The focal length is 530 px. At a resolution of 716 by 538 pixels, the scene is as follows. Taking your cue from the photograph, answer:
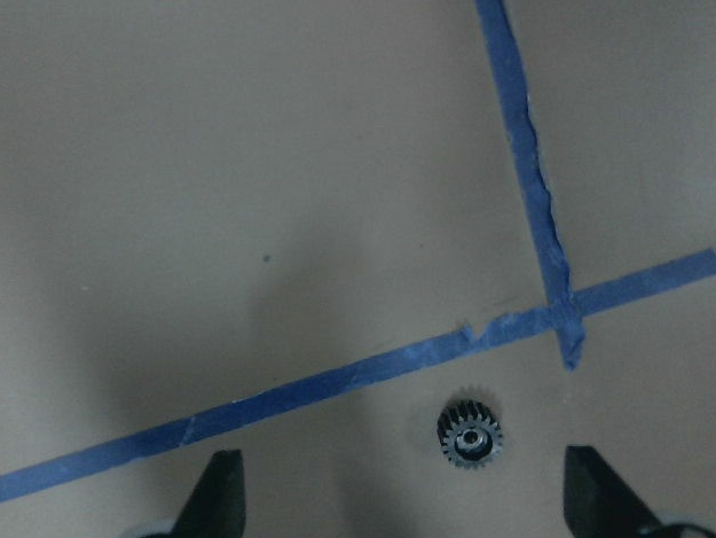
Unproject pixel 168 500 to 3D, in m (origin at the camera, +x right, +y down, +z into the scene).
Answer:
(-0.070, 0.085, 0.196)

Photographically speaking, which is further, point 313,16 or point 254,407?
point 254,407

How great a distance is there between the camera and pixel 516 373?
19.0 cm

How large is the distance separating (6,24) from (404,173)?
5.20 inches

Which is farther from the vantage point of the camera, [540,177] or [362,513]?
[362,513]

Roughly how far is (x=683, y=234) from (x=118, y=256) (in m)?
0.192

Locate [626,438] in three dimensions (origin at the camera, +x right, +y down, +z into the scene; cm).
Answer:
(10.0, 6.3, 19.7)

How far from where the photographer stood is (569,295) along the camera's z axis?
18.5cm

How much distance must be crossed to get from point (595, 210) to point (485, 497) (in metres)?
0.112

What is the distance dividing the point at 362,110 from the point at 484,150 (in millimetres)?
42

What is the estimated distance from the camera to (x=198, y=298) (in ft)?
0.595

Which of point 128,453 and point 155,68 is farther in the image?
point 128,453

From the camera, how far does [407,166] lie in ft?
0.573

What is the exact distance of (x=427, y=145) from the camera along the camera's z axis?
0.174 meters

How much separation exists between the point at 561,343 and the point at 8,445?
20.1 centimetres

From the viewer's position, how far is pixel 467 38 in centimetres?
16.8

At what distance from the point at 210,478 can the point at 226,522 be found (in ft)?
0.037

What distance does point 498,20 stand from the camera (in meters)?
0.167

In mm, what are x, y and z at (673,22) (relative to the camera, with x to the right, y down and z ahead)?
(101, -79, 169)

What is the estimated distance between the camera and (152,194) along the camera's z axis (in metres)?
0.174

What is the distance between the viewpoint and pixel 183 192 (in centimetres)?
17.4
